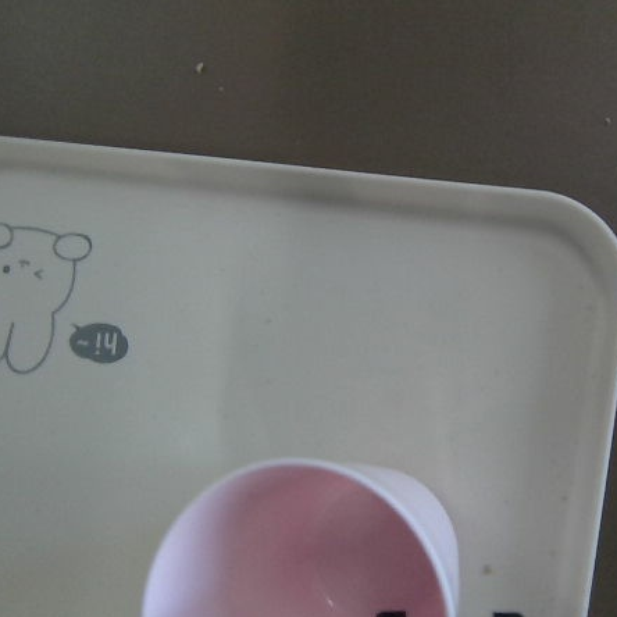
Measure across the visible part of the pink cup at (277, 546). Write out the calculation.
Real size ≈ 9.6 cm
Endpoints: (160, 546), (457, 546)
Apparent size = 457 - 160 = 297 px
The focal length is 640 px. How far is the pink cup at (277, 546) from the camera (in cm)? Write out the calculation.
Depth = focal length · real size / apparent size = 640 · 9.6 / 297 = 20.7 cm
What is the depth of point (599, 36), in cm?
24.1
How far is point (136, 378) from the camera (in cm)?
26.1
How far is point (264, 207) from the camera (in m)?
0.26
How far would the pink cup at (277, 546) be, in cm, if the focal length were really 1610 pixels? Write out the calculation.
Depth = focal length · real size / apparent size = 1610 · 9.6 / 297 = 52.0 cm
